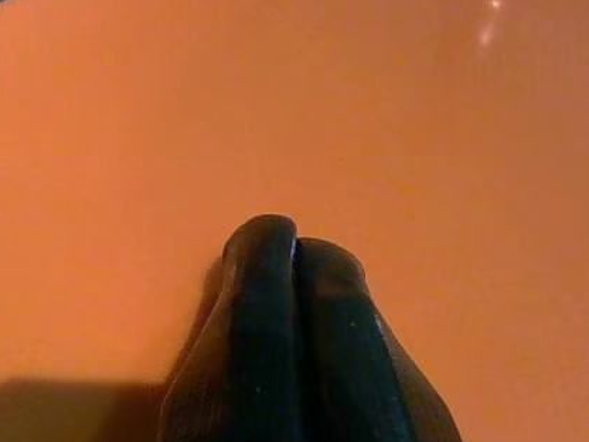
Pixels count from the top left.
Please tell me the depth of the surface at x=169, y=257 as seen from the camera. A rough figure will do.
4 inches
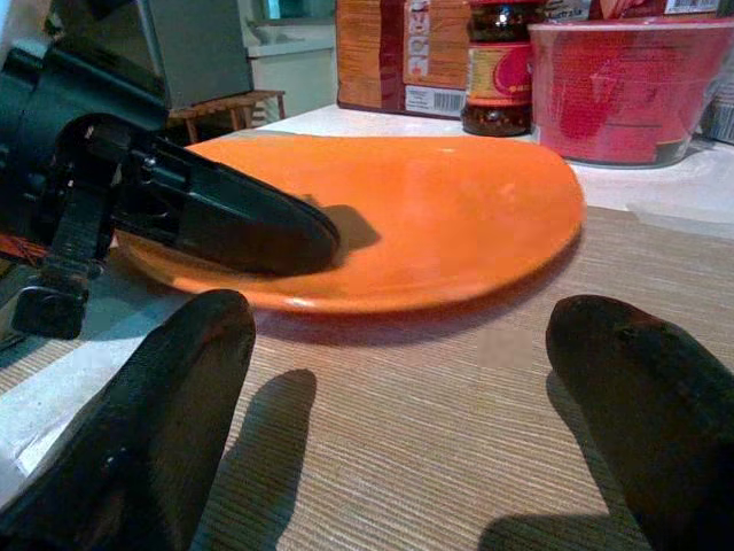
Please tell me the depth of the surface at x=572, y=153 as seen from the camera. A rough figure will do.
13 inches
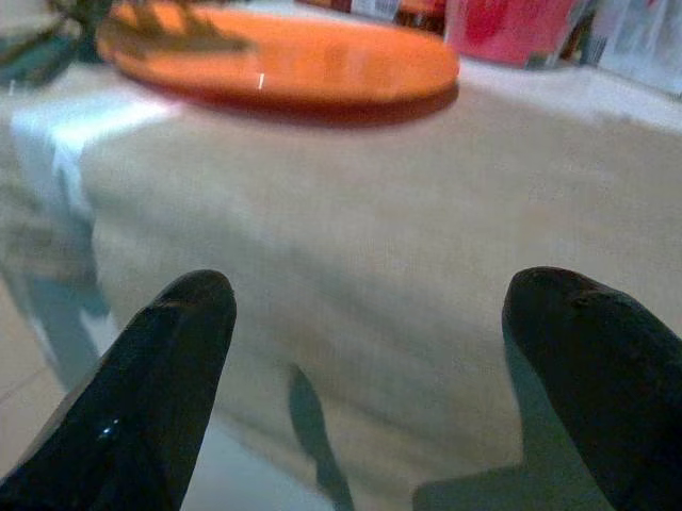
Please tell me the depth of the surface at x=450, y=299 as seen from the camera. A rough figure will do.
4 inches
